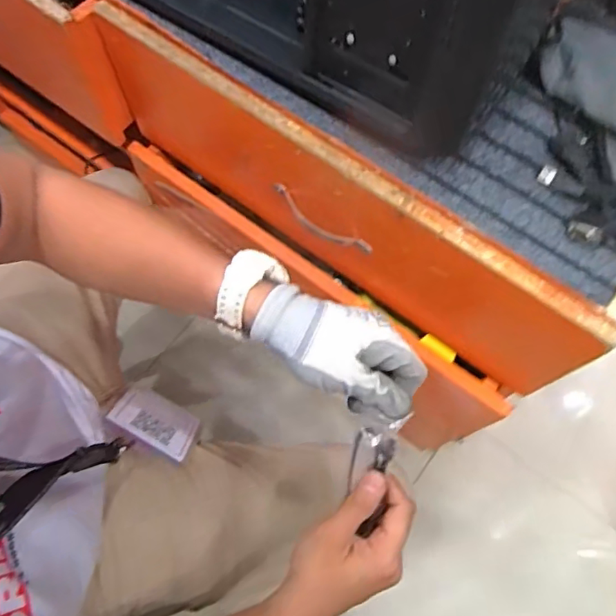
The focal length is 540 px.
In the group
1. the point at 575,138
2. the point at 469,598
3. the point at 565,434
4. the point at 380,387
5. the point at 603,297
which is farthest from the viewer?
the point at 565,434

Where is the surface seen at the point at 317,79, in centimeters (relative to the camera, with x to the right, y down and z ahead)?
(0.9, -21.1, 50.0)

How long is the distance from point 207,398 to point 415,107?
857 mm

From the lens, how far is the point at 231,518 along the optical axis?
1.864 feet

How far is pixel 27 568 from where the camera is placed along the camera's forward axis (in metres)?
0.349

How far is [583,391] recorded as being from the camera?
1390mm

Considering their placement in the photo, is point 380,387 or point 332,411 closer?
point 380,387

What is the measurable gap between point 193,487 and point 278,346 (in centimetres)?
24.9

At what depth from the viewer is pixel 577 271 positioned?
47.0 centimetres

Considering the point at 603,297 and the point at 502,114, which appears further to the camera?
the point at 502,114

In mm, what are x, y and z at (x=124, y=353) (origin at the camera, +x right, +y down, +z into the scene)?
(-408, 101, 1207)

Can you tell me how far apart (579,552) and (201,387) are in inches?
33.15

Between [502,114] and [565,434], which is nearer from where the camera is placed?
[502,114]

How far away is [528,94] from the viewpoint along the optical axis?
1.786 ft

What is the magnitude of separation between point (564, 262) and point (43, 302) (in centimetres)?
57.4

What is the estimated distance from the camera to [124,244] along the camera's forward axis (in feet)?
1.460

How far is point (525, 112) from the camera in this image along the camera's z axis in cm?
53.3

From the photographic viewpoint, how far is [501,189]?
0.495m

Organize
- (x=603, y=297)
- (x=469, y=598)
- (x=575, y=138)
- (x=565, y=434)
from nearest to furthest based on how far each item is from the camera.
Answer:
(x=603, y=297) → (x=575, y=138) → (x=469, y=598) → (x=565, y=434)

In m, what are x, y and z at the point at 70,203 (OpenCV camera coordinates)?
(-0.193, -0.085, 0.441)

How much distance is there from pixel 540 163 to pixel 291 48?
0.260m

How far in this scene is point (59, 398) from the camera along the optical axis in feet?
1.677

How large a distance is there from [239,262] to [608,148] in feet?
1.169
